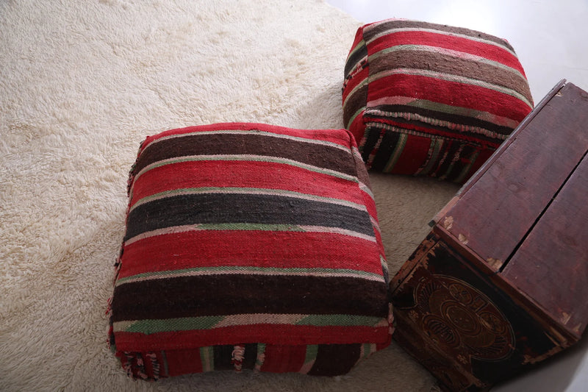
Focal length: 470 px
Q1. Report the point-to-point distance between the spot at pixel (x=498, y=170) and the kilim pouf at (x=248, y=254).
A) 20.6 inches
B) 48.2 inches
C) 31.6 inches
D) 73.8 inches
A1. A

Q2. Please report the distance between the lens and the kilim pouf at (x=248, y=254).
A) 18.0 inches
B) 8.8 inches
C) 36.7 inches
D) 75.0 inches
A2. C

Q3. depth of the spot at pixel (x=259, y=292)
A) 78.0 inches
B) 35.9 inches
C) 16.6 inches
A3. B

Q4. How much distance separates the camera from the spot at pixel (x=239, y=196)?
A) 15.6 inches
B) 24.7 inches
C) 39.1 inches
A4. C

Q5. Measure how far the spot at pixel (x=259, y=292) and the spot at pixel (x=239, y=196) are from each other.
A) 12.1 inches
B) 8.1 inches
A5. B

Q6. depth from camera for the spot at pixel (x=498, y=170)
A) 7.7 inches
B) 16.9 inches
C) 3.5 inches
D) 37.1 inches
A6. D

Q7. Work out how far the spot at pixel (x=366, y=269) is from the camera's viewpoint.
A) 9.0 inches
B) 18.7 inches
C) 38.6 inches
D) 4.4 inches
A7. C

